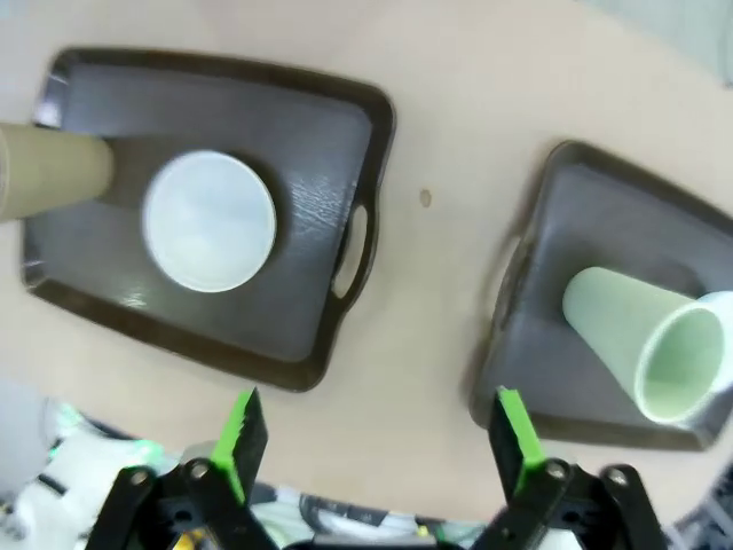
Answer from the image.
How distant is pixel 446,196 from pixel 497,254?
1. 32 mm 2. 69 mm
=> 2.
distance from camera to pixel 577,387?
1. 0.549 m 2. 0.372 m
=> 2.
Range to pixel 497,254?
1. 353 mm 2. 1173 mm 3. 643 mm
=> 1.
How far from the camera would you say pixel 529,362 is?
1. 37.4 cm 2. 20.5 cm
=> 1.
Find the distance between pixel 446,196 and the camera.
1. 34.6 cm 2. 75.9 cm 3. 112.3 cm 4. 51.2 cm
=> 1.
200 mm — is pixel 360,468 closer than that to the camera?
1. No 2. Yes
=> 1.
